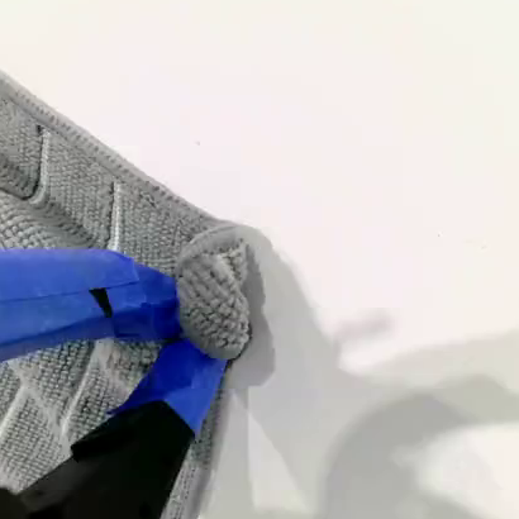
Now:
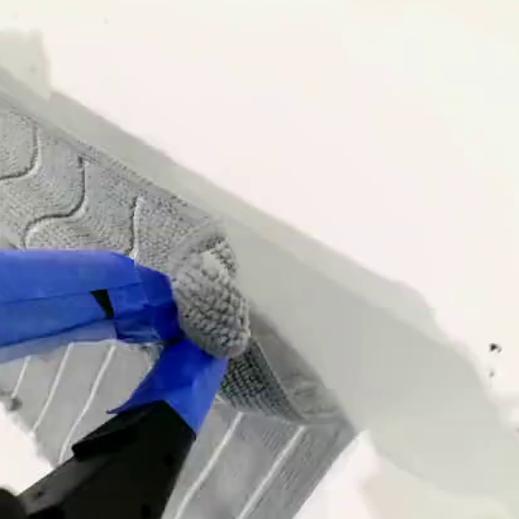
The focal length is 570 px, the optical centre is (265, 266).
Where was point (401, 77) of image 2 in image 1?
out of view
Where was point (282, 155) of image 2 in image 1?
out of view
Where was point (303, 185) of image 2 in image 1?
out of view
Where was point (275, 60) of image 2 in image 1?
out of view
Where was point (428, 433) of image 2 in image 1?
out of view
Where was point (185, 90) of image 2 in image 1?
out of view
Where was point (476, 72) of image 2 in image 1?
out of view
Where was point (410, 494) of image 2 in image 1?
out of view
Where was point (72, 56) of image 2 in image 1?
out of view
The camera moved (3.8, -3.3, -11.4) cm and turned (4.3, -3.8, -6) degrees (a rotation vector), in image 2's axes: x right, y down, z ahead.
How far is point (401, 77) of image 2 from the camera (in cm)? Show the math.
Match in image 1: out of view, so can't triangulate
Estimated depth ≈ 17.9 cm
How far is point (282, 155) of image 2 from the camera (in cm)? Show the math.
Match in image 1: out of view, so can't triangulate
Estimated depth ≈ 20.8 cm
